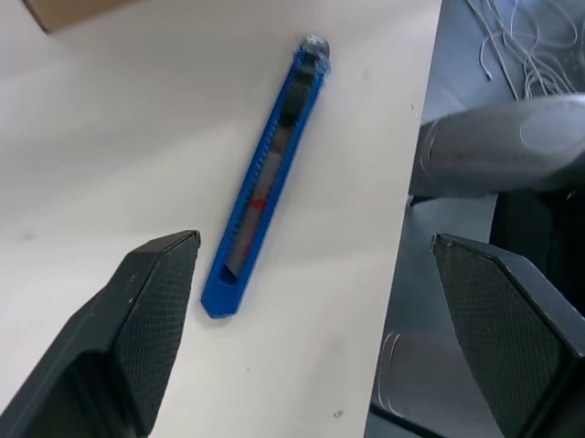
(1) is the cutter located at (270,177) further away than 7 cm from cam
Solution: Yes.
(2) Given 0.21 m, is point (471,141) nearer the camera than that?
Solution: No.
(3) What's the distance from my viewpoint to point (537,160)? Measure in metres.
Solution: 0.319 m.
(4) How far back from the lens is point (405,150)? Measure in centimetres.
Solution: 17.5 cm.
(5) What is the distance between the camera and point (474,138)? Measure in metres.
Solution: 0.361 m.
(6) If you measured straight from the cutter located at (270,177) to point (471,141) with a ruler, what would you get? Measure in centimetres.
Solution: 29.7 cm.
